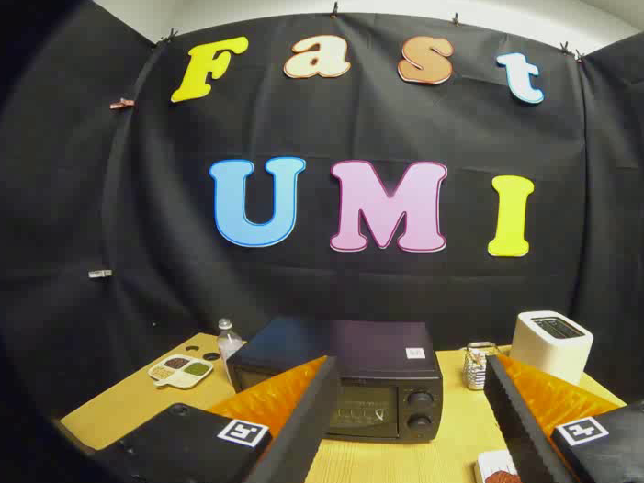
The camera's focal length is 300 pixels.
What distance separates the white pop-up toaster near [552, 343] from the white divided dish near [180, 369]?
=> around 85.2 cm
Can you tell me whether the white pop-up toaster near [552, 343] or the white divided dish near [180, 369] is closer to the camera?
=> the white pop-up toaster
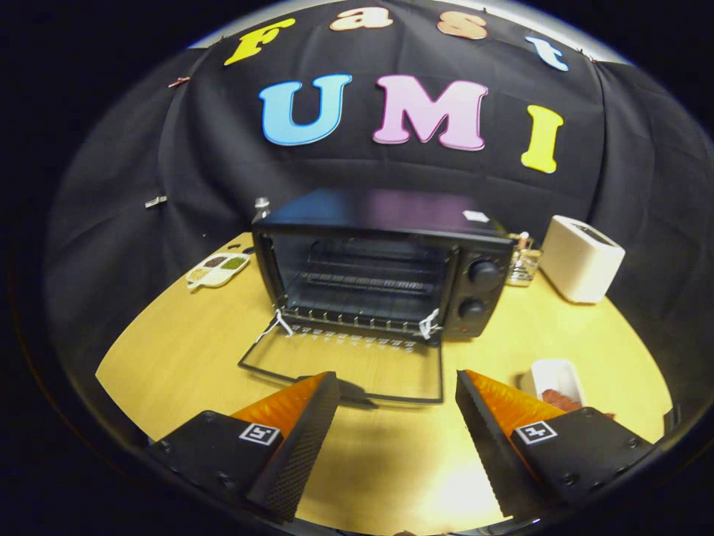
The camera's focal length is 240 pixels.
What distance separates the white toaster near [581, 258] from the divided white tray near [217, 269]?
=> around 83.2 cm
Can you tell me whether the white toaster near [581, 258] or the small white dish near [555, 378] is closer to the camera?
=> the small white dish
